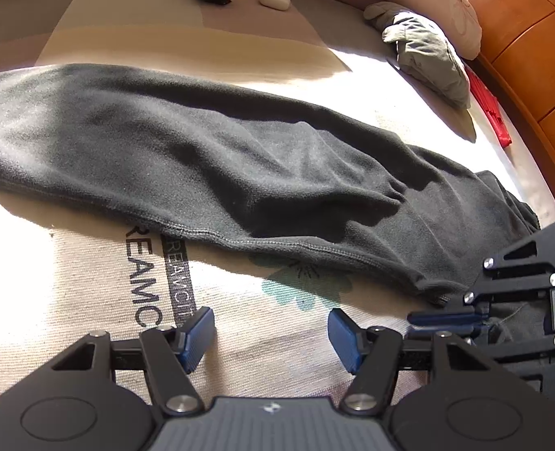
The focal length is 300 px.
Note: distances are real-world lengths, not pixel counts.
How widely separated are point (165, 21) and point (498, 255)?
1.263ft

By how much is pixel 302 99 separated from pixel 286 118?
0.145 ft

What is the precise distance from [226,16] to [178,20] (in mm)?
69

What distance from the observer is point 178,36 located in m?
0.262

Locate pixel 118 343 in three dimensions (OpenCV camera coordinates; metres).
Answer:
(-0.055, 0.040, 0.089)

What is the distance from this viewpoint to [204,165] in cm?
19.2

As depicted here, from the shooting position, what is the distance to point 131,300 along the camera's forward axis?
14.3 centimetres

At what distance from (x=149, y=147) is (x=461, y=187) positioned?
0.331 metres

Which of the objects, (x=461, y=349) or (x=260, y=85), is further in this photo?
(x=260, y=85)

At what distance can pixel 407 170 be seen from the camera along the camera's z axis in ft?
0.927

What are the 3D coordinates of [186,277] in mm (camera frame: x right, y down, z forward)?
(-51, 29, 163)

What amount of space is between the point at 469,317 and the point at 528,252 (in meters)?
0.062

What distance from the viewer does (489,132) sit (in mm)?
502

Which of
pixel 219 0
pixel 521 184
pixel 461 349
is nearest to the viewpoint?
pixel 461 349

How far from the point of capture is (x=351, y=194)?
0.719ft

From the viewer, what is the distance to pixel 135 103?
0.194 meters

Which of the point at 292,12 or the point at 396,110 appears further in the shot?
the point at 292,12

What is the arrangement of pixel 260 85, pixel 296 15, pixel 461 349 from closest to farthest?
1. pixel 461 349
2. pixel 260 85
3. pixel 296 15

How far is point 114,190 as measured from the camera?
16.3 centimetres

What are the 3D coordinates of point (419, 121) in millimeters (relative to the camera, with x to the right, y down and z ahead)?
(188, -139, 355)

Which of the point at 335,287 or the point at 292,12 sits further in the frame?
the point at 292,12

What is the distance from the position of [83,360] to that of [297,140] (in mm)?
216

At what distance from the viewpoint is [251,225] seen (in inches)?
7.55
